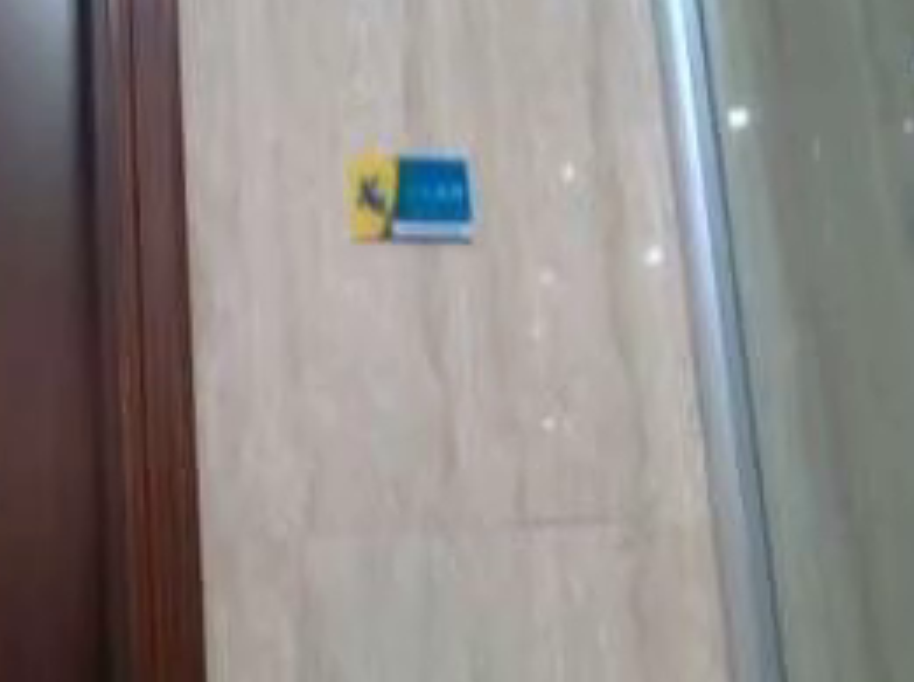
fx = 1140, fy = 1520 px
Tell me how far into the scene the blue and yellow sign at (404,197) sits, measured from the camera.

1074 mm.

